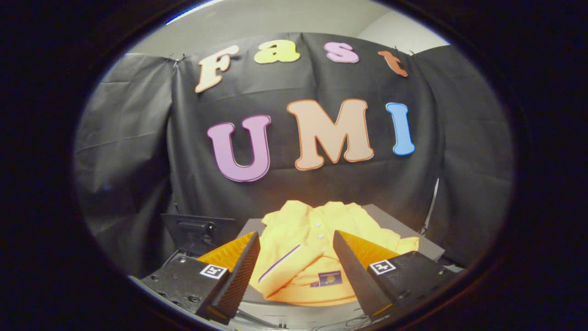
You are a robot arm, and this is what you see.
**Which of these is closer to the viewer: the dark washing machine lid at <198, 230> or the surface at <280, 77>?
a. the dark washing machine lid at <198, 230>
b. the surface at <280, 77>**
a. the dark washing machine lid at <198, 230>

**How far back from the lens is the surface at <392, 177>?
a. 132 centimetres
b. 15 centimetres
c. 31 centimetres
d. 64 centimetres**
d. 64 centimetres

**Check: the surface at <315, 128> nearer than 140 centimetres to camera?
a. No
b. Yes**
b. Yes

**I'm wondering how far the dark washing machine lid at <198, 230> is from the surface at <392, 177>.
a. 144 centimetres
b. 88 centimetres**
b. 88 centimetres

